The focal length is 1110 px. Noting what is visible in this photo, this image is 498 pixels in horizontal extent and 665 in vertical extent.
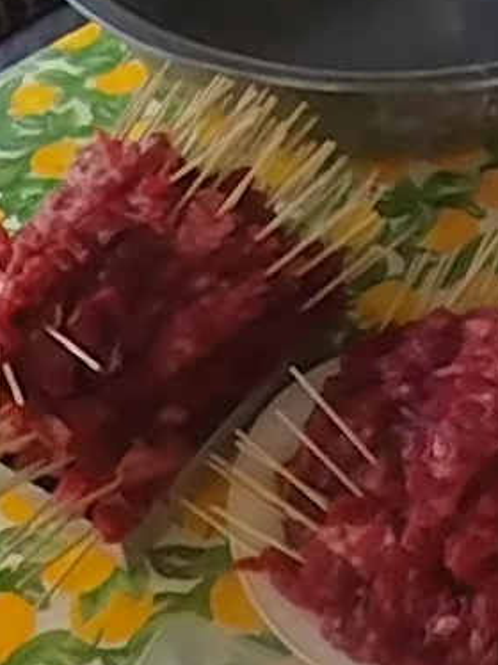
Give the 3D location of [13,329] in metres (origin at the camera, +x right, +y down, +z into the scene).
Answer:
(-0.140, -0.002, 0.677)

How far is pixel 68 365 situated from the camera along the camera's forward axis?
2.213 feet

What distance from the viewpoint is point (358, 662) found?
25.01 inches

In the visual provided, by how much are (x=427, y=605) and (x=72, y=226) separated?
1.018ft

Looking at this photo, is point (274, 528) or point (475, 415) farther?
point (274, 528)

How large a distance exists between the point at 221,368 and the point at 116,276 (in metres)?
0.088

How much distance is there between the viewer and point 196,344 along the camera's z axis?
696 millimetres

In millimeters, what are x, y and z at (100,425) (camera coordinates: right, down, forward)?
(-89, 56, 681)

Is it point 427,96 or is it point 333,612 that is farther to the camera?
point 427,96

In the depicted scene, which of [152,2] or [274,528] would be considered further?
[152,2]

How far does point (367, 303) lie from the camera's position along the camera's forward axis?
2.736 ft

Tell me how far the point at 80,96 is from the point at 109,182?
31.9cm

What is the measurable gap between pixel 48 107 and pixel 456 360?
490 mm

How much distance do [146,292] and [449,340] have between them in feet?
0.626

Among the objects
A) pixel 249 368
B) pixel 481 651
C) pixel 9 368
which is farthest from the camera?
pixel 249 368

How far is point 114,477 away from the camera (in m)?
0.661

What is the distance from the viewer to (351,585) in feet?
2.079

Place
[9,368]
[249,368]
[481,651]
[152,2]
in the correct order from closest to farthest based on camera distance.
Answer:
1. [481,651]
2. [9,368]
3. [249,368]
4. [152,2]

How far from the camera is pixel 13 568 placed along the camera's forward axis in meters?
0.718

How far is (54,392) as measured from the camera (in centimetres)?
67.4

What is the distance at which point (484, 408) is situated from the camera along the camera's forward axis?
62.3 cm

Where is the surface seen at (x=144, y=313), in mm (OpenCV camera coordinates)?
(-63, -12, 685)

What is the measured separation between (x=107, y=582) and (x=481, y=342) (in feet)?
0.897
